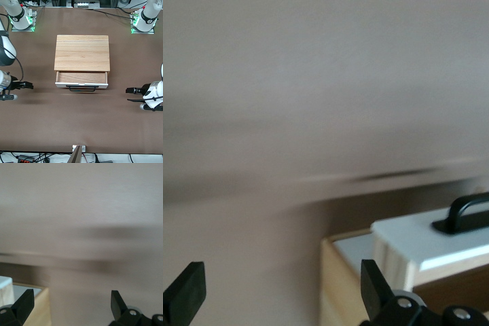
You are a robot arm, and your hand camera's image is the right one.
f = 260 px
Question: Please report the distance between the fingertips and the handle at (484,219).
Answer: Roughly 23.1 cm.

